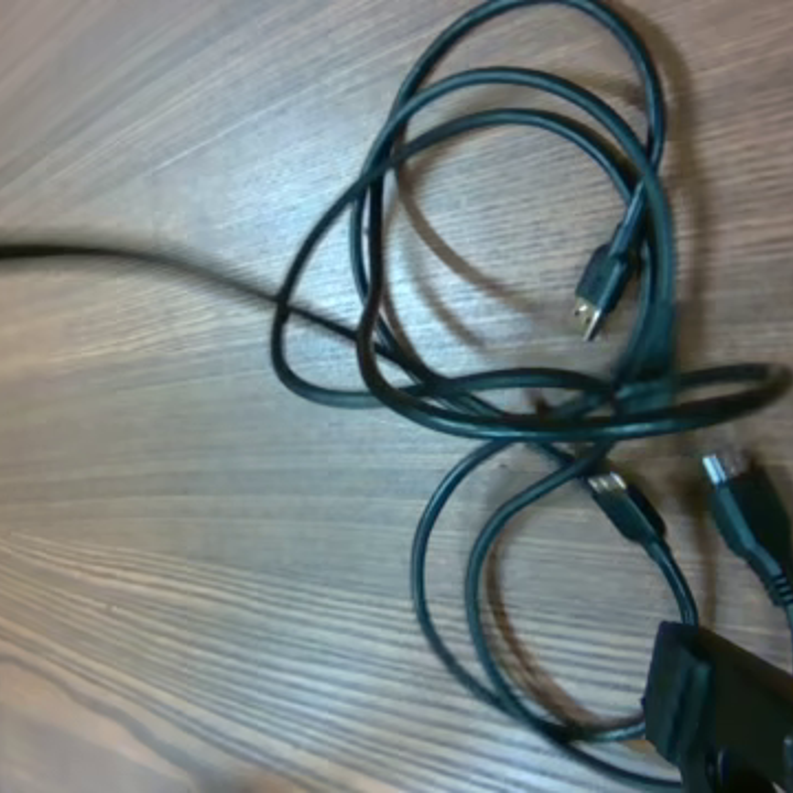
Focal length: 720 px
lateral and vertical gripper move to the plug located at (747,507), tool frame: 5.3 in right and 2.1 in down.
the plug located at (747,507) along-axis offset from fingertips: 4.6 in.
